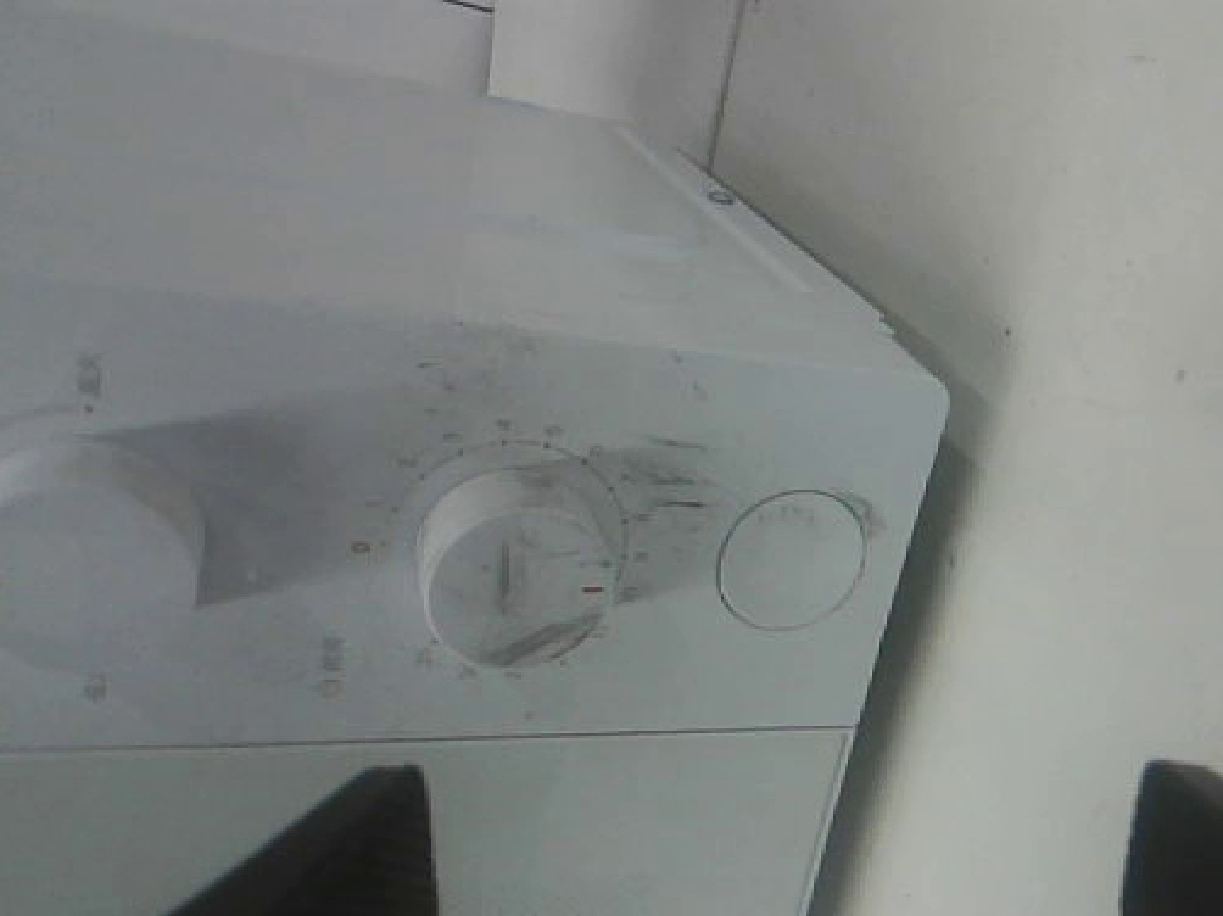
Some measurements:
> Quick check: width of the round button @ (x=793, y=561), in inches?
Probably around 1.3 in.
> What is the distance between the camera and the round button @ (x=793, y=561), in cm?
I'd say 27.1 cm.
